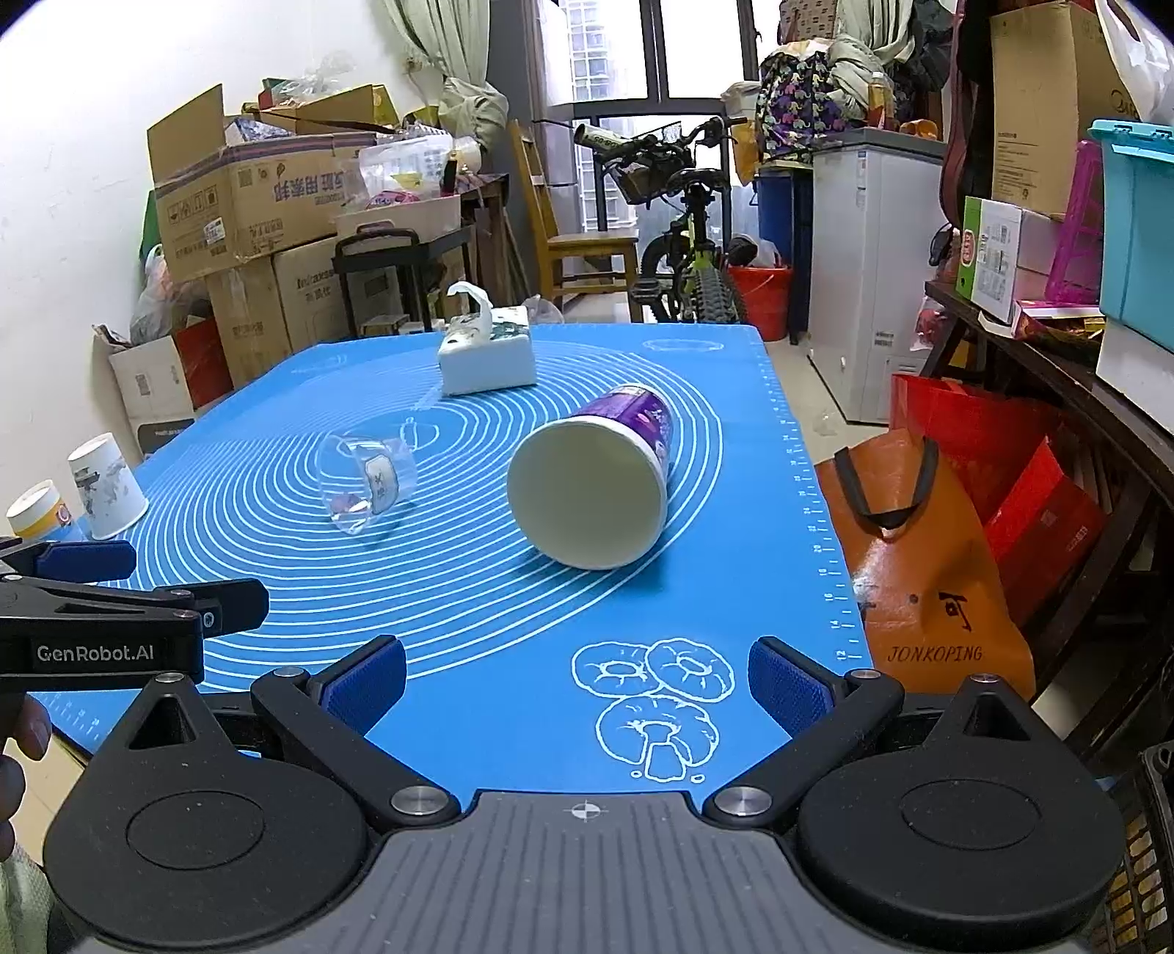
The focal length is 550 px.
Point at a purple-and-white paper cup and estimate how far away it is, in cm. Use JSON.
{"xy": [588, 478], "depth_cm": 26.2}
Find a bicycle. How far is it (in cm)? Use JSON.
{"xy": [650, 166], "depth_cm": 131.1}
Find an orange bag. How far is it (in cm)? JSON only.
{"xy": [923, 568], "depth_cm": 55.5}
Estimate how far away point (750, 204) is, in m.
2.123
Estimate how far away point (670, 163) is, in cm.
129.2
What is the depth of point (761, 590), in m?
0.264
